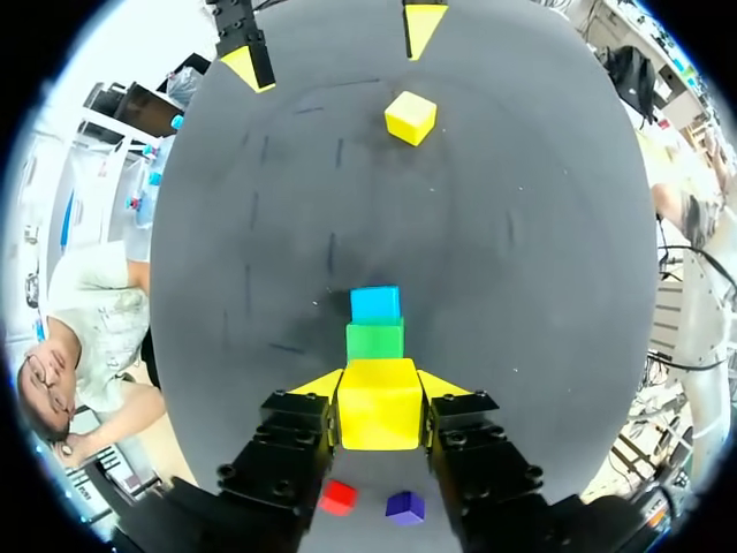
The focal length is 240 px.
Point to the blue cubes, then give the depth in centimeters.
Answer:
(377, 304), 15.9 centimeters

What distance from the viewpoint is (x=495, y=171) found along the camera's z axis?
0.566 ft

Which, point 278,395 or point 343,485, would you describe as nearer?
point 278,395

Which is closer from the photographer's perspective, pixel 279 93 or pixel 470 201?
pixel 470 201

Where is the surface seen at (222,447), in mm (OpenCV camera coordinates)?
(-216, 228, 222)

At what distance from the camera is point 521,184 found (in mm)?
170

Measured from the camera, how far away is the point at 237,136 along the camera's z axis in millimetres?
208

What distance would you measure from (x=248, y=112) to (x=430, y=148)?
0.222 m

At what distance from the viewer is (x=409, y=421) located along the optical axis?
0.079m

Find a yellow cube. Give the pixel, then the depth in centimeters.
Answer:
[379, 403], 8.0 centimeters

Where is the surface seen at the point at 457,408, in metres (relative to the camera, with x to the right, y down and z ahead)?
(0.025, 0.040, 0.067)

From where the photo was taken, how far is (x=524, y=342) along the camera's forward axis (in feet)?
0.562

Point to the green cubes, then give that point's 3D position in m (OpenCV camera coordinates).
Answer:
[377, 339], at (-0.001, 0.031, 0.130)

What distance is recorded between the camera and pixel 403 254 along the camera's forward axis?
18.5 centimetres

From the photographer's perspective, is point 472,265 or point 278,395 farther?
point 472,265

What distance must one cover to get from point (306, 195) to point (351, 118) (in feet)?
0.285

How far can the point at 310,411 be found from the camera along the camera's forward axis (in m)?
0.066

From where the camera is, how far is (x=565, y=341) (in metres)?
0.165

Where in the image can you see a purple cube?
(403,507)

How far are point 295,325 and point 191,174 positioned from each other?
24.4 cm

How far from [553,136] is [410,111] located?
0.491ft
